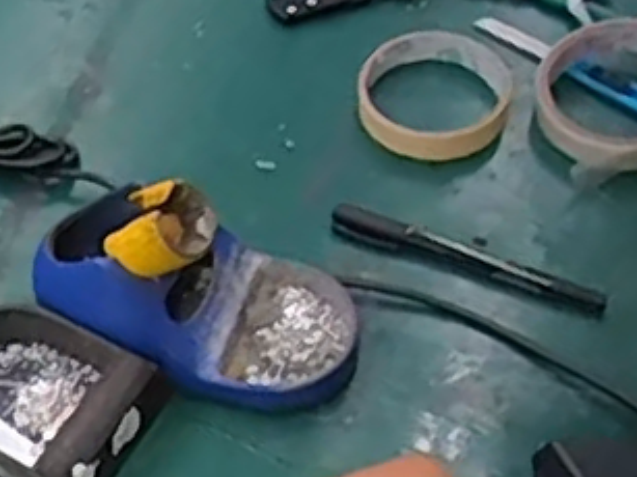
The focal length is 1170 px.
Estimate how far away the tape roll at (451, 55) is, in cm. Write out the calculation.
Endpoints: (356, 94), (513, 94)
Actual size ≈ 8.8 cm
Size in pixels = 513 − 356 = 157 px
Depth = focal length × actual size / size in pixels = 1170 × 8.8 / 157 = 65.6 cm
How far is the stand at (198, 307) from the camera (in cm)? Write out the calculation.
Endpoints: (65, 217), (348, 385)
Actual size ≈ 15.4 cm
Size in pixels = √((348 − 65)² + (385 − 217)²) = 329 px
Depth = focal length × actual size / size in pixels = 1170 × 15.4 / 329 = 54.8 cm
